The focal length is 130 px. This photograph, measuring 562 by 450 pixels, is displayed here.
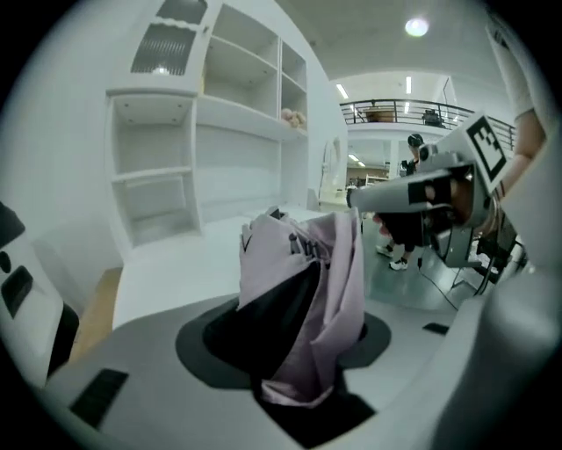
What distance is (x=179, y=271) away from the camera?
0.28 metres

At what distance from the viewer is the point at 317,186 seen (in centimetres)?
138.5

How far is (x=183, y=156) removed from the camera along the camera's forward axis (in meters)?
0.45

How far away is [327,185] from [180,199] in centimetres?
145.8

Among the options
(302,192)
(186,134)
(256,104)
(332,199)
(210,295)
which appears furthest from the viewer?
(332,199)

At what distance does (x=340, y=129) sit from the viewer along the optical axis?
1598 millimetres

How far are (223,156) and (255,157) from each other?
229mm

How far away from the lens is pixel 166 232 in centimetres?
48.4

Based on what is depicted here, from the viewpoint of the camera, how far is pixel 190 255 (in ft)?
1.14

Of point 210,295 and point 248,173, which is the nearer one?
point 210,295

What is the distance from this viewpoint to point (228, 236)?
481 mm

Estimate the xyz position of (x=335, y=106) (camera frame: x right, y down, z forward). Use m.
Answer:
(0.767, -1.628, 1.405)

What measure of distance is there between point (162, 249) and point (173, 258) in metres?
0.10

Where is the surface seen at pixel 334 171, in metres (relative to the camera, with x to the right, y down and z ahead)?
(0.694, -0.676, 1.588)

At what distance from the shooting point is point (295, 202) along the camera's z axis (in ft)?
3.19

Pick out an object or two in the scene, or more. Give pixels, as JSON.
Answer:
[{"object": "bunched umbrella", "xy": [307, 289]}]

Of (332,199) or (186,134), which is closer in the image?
(186,134)

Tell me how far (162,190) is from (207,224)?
0.27 meters
